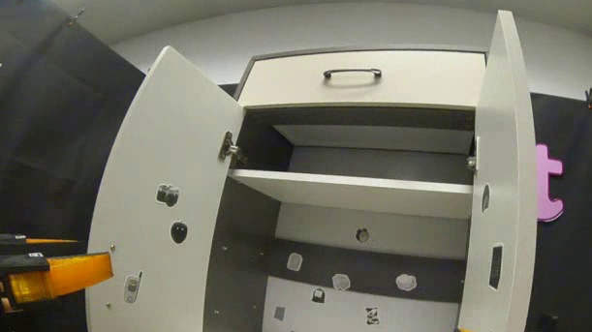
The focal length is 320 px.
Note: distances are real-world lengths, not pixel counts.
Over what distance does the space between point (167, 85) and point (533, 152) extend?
502mm

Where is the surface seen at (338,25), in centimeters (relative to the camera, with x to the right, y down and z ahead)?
(27.9, -131.4, 231.6)

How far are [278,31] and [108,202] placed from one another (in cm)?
252.1

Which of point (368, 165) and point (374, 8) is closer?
point (368, 165)

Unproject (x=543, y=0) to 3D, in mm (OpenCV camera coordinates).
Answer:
(1815, -1633, 1570)

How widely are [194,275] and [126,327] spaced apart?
0.190 meters

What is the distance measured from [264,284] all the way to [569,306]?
886 millimetres

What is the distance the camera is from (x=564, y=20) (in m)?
1.628

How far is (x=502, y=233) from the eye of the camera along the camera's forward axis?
20.4 centimetres

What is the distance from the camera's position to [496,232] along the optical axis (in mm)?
224

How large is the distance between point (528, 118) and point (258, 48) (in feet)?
8.411

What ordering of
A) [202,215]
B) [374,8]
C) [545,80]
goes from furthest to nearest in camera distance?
[374,8], [545,80], [202,215]

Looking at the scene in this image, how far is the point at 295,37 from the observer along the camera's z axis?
2394 millimetres

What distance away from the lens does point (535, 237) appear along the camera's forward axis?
15.5cm

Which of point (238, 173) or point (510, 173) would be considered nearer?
point (510, 173)

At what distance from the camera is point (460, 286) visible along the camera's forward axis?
1.963 feet

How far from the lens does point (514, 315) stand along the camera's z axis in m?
0.140

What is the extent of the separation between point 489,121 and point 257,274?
669 millimetres

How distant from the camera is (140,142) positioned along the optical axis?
430mm

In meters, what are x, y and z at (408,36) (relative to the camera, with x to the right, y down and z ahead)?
(0.775, -1.133, 2.053)

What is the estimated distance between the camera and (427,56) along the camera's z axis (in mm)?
538

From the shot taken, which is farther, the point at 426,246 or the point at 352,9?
the point at 352,9

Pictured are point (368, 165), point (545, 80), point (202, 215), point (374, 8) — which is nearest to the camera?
point (202, 215)
